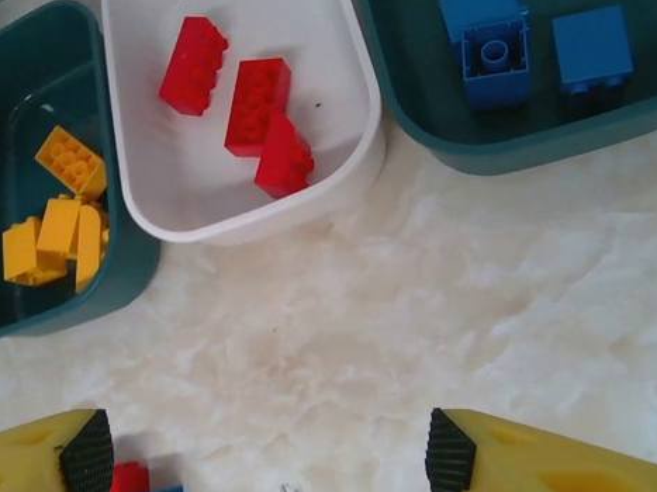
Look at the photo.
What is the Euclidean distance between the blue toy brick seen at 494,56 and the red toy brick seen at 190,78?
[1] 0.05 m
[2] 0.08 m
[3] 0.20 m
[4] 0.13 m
[3]

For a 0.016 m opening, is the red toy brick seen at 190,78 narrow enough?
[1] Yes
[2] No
[2]

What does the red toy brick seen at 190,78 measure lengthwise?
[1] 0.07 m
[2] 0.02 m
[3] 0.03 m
[1]

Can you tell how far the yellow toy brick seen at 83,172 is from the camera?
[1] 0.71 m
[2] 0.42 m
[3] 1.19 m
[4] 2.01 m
[2]

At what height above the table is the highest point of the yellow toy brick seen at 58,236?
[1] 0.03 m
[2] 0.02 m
[1]

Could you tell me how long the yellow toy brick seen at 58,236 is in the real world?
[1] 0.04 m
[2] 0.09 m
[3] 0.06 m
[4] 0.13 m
[1]

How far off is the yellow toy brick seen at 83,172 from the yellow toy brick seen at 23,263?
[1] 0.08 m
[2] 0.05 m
[1]

